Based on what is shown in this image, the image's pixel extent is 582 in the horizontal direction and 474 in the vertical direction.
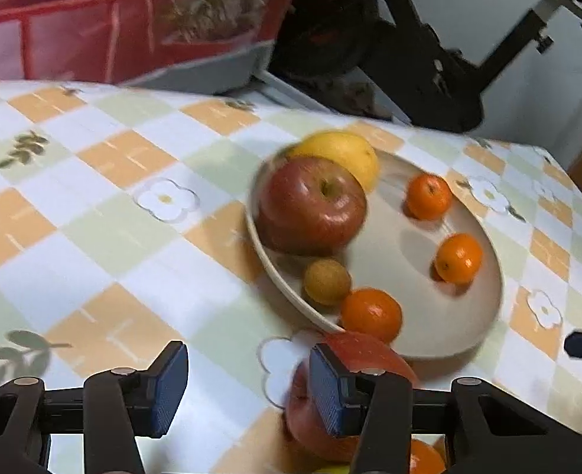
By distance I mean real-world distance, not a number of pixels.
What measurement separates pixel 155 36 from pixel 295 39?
57.7 centimetres

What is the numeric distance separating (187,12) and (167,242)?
2.709 feet

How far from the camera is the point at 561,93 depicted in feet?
3.853

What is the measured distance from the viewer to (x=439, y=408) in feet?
0.319

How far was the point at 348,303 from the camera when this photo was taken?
24.4 cm

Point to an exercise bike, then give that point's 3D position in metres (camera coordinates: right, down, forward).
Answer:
(433, 44), at (0.364, -0.477, 0.990)

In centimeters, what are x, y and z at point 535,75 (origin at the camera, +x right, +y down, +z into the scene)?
(80.0, -51.7, 120.1)

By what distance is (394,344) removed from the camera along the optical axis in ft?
0.853

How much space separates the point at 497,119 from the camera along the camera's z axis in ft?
4.442

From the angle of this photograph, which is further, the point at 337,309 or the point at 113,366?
the point at 337,309

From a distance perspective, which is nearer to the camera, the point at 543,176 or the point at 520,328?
the point at 520,328

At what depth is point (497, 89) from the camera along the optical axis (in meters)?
1.307

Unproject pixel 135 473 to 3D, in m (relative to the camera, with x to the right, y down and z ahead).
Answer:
(-0.025, 0.039, 0.062)

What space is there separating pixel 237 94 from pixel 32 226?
1166 mm

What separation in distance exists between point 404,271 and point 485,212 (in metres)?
0.155

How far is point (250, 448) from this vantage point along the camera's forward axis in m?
0.198

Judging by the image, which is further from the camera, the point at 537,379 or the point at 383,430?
the point at 537,379

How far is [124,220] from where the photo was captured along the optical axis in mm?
269
